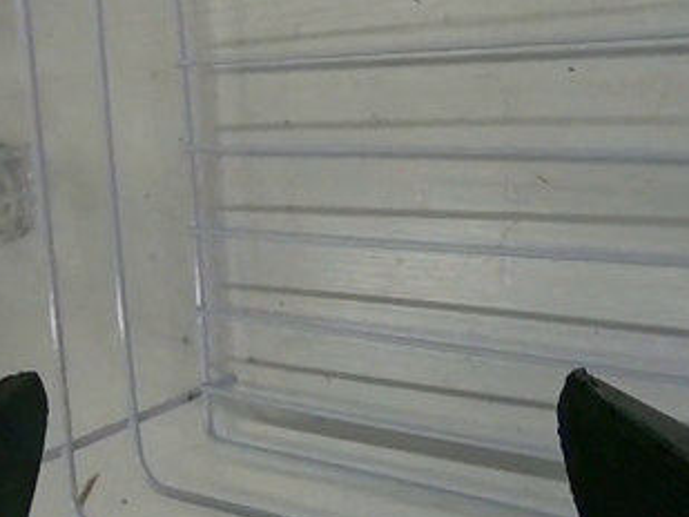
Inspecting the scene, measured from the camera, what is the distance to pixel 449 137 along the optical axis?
0.921ft

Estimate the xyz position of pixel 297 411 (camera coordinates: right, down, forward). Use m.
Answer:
(-0.018, 0.058, 0.333)

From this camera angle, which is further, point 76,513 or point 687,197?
point 76,513

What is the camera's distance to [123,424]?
37.9cm

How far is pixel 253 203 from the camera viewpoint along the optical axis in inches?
12.72

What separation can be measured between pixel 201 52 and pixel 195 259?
0.08 metres

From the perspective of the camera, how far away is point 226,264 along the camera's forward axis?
0.34 m

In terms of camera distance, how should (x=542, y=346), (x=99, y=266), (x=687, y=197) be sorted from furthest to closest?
(x=99, y=266) → (x=542, y=346) → (x=687, y=197)

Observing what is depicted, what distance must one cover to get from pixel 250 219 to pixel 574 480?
20.2cm

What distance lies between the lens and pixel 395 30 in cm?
28.3

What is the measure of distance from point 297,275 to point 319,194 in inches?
1.26

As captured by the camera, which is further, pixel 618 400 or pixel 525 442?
pixel 525 442

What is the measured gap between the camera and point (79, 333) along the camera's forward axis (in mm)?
383

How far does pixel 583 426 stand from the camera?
0.14 metres

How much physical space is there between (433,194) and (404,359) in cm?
5.9

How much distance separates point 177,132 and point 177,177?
17 millimetres

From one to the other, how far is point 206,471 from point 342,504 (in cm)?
6.4

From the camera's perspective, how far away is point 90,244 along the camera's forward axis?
0.37 metres

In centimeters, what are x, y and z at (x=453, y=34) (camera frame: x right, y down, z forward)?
(3.4, -6.9, 27.4)

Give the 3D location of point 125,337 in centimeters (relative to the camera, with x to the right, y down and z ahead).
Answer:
(-9.2, 3.3, 36.7)

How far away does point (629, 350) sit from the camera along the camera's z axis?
0.27 metres

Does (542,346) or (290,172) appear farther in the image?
(290,172)

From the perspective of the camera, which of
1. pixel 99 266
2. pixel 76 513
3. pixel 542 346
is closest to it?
pixel 542 346
